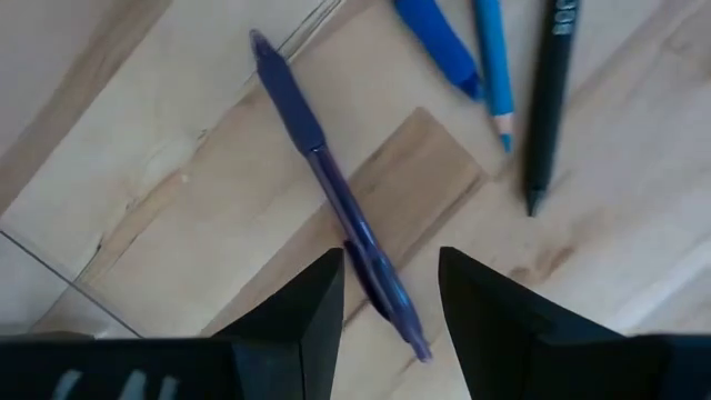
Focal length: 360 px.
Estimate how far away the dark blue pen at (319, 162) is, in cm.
14.5
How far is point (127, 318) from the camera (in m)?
0.15
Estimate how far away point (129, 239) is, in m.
0.14
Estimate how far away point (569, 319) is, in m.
0.07
